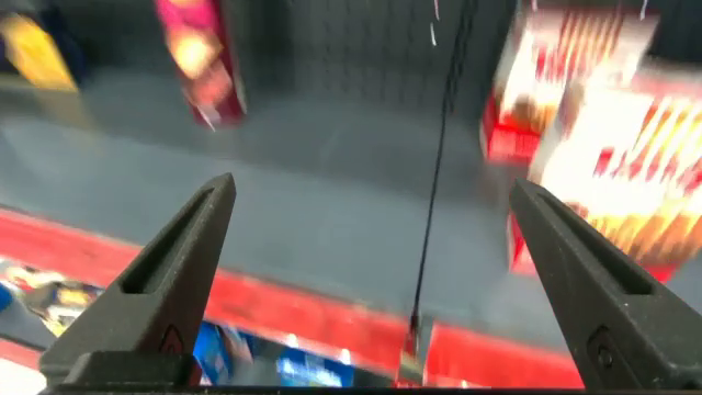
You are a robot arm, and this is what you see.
Distance of the standing can at [197, 60] from the lens? approximately 36.6cm
Which is more close to camera, the spot at pixel [320, 89] or the spot at pixel [205, 83]? the spot at pixel [205, 83]
Which one is deeper in the image, the spot at pixel [437, 154] or the spot at pixel [113, 234]? the spot at pixel [437, 154]
what's the real distance the standing can at [197, 60] to the spot at pixel [436, 61] approximately 26.3cm
So how far away from us is the spot at pixel [179, 35] in this picture? approximately 34.9cm
Looking at this photo, what's the depth of the spot at pixel [436, 61]? approximately 41.9cm
